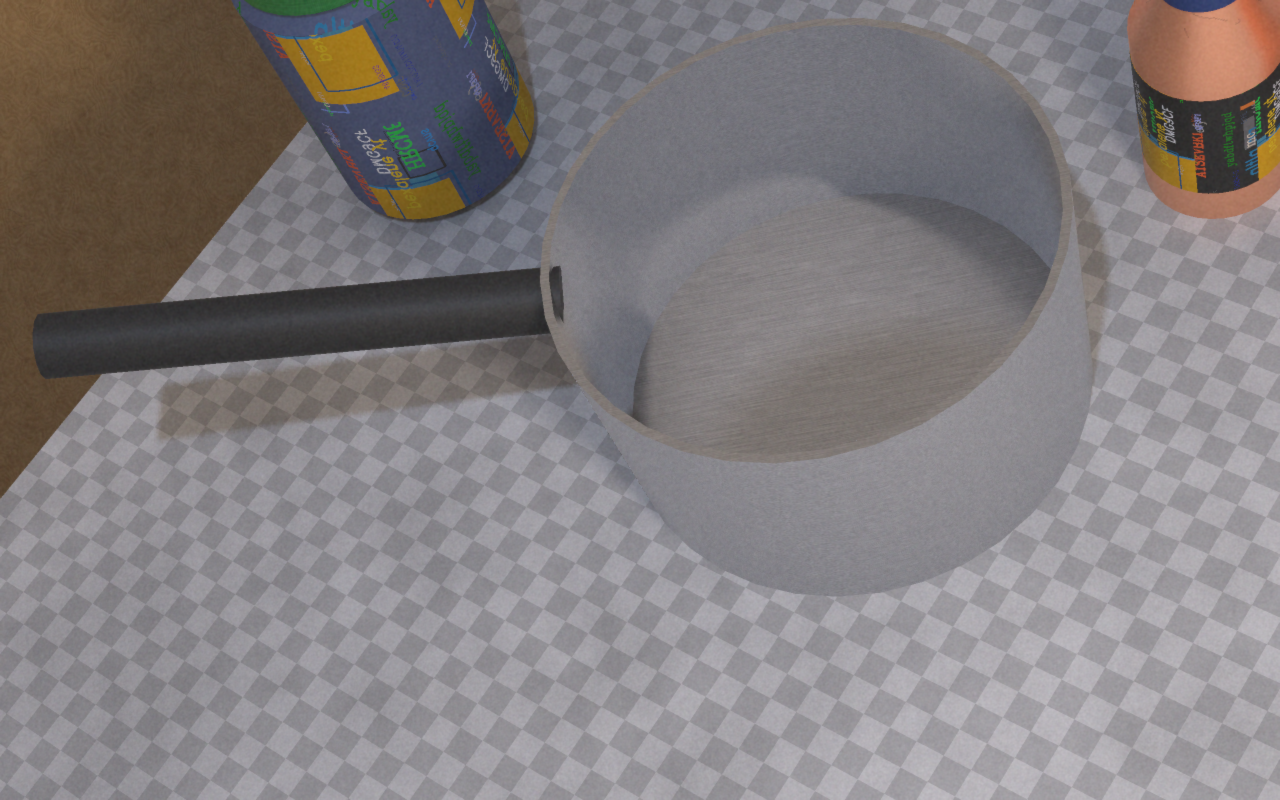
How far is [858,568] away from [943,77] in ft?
0.544

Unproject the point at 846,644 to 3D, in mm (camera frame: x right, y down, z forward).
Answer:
(67, 80, 694)

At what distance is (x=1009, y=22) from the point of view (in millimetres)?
810

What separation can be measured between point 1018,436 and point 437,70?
25.8cm

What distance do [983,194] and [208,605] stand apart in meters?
0.315

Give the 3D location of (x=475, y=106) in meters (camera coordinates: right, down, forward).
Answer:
(-0.062, -0.110, 0.796)

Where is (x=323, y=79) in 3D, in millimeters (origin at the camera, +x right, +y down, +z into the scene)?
(-113, -115, 762)

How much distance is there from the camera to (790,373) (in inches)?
29.50

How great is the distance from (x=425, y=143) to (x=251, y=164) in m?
0.488

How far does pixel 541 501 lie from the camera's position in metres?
0.755

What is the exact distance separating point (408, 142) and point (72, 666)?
22.8 centimetres

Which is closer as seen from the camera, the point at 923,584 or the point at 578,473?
the point at 923,584

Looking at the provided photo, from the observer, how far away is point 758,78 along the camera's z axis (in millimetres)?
728

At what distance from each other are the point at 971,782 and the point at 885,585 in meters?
0.073

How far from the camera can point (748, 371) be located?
0.755m

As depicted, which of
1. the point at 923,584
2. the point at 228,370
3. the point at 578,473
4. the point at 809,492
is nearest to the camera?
the point at 809,492

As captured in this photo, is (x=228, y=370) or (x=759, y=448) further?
(x=228, y=370)

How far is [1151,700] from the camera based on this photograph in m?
0.656

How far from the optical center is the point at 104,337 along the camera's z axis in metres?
0.688

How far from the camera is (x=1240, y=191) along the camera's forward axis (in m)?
0.727

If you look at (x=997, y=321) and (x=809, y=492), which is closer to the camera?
(x=809, y=492)

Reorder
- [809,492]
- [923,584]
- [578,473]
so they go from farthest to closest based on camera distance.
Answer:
[578,473], [923,584], [809,492]

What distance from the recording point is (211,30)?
1189 millimetres
